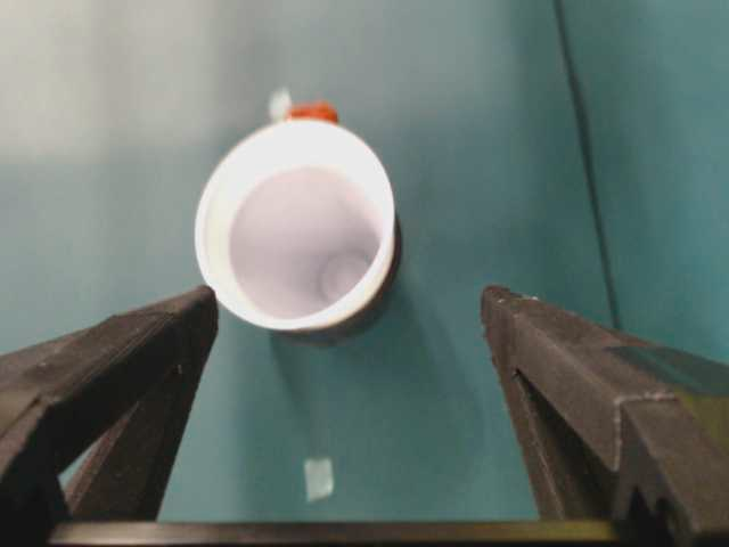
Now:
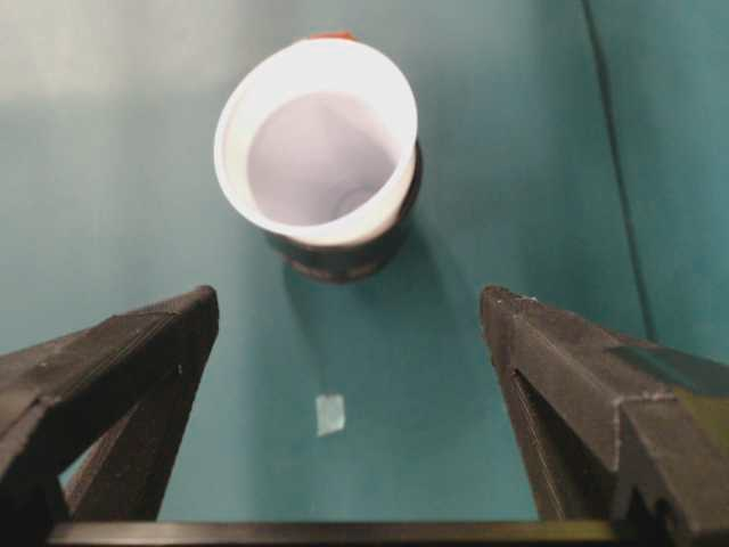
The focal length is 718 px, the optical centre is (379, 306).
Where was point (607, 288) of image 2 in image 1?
hidden
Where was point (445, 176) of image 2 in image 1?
[428, 231]
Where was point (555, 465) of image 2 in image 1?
on the gripper
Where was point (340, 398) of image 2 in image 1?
[328, 461]
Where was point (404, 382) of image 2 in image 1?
[392, 443]
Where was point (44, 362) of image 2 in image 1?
on the gripper
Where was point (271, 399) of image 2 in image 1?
[260, 464]
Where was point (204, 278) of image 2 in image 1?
hidden
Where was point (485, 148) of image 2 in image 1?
[467, 202]
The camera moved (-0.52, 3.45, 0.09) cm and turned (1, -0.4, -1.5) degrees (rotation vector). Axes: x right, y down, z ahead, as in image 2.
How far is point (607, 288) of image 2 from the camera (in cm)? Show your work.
In image 1: hidden, so can't triangulate
Depth ≈ 34.0 cm
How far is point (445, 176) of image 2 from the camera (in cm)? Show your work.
In image 1: (428, 231)
Lens distortion: small
Without the rotation = (428, 231) rotated by (-1, 0.4, 1.5) degrees = (435, 245)
Disparity in y = 245 - 176 = 69 px
Pixels from centre = 245 - 306 = -61 px
Depth = (focal length · move down - pixels from centre · move ahead) / disparity = (718 · 3.45 - (-61) · 0.09) / 69 = (2477.1 - (-5.49)) / 69 = 2482.59 / 69 = 36.0 cm
